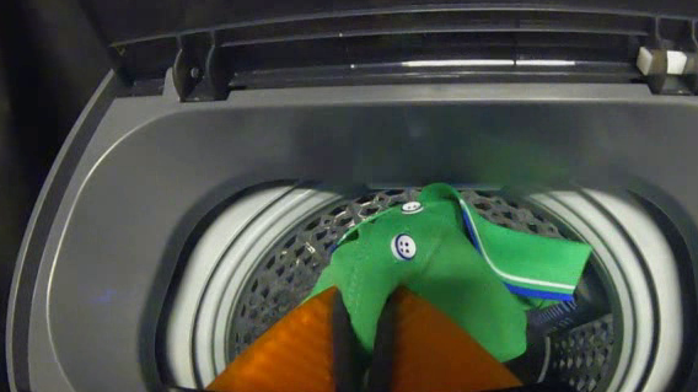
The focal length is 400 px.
Query: Tell me how far into the scene the pale fitting @ (672,63) sits, measured from the camera.
A. 1.2 centimeters
B. 10.8 centimeters
C. 2.5 centimeters
D. 5.2 centimeters
Result: B
Query: depth check: the point at (612,129) beyond the hinge bracket @ (193,70)?
A. No
B. Yes
Result: A
Query: Can you tell how far the top-loading washing machine @ (144,191) is from the camera?
A. 10.0 centimeters
B. 16.8 centimeters
Result: B
Query: depth from camera for the point at (415,316)
A. 23.8 centimeters
B. 11.9 centimeters
Result: B
Query: How far does the camera sit from the point at (399,162)?
A. 11.6 centimeters
B. 16.4 centimeters
Result: B
Query: Depth-wise, which is further back, the point at (236,55) or the point at (184,175)?
A. the point at (236,55)
B. the point at (184,175)
Result: B
